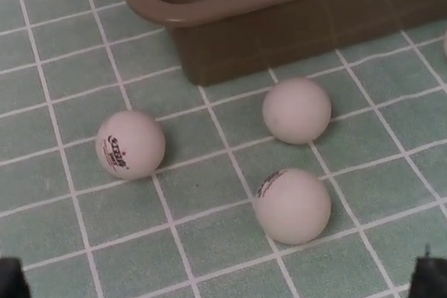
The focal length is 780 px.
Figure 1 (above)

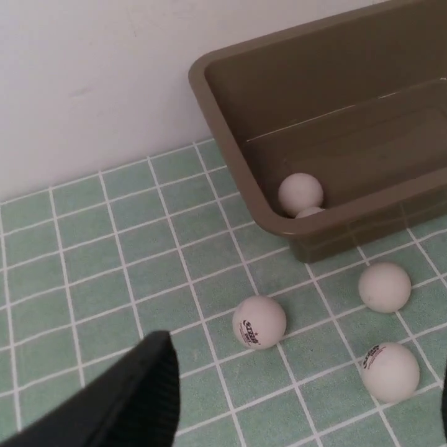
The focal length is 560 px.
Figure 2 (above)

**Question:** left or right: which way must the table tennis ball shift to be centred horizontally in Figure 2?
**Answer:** Left.

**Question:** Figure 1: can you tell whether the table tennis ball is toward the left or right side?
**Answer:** Right.

